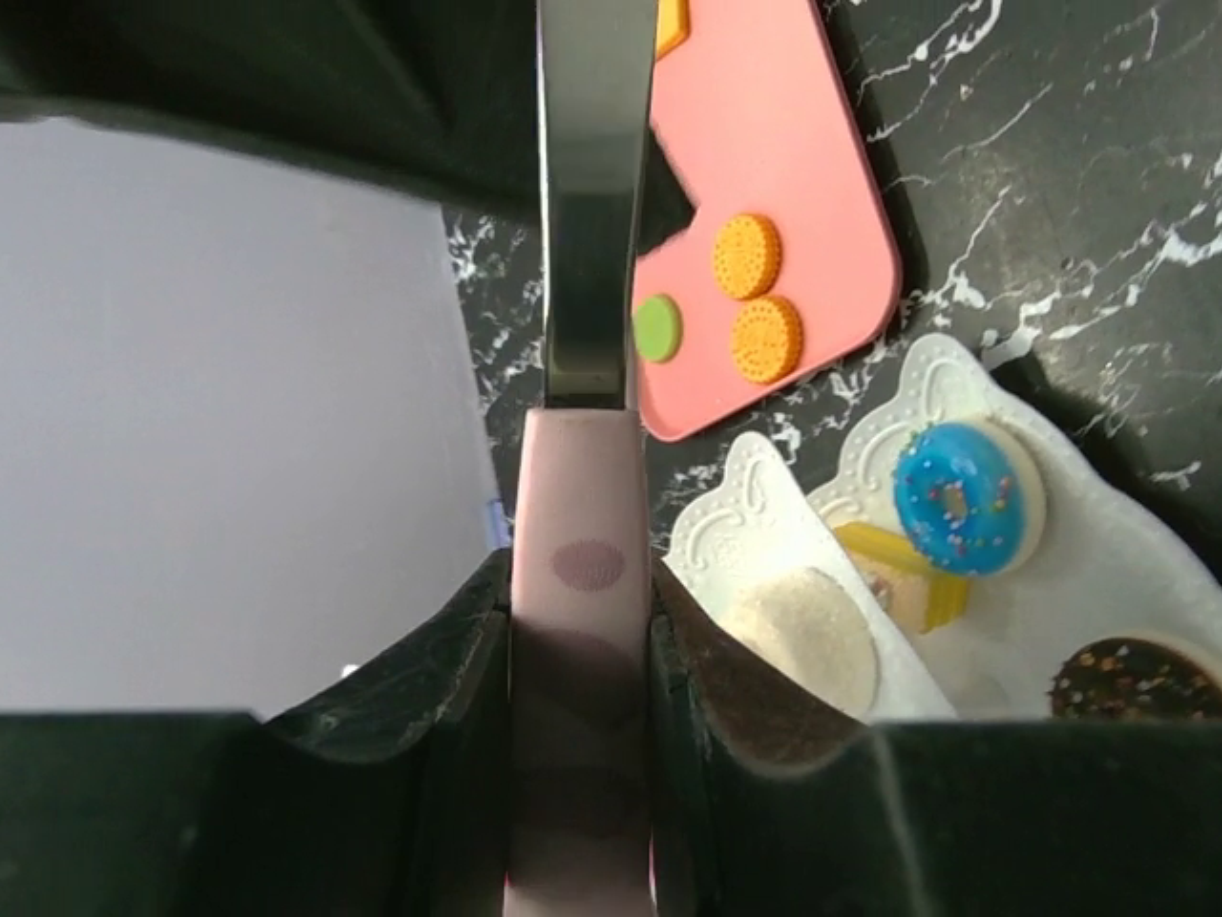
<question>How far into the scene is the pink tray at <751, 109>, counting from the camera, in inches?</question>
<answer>Roughly 18.1 inches.</answer>
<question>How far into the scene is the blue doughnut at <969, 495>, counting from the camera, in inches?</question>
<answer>Roughly 13.2 inches.</answer>
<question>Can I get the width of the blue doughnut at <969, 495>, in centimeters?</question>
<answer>My estimate is 6.1 centimeters.</answer>
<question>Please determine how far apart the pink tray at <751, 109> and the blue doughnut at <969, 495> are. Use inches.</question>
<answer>About 10.0 inches, straight-line.</answer>
